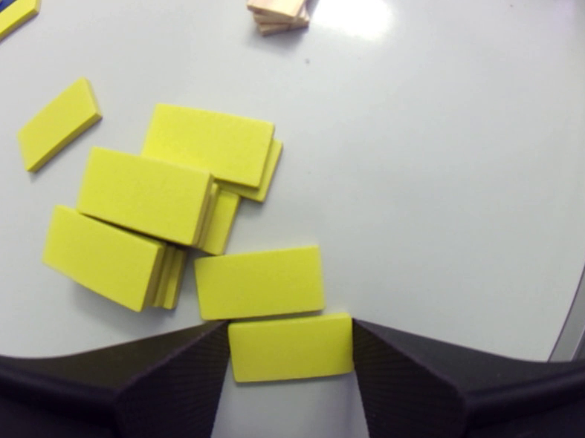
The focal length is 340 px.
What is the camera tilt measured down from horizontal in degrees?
roughly 88°

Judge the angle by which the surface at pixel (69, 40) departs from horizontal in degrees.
roughly 0°

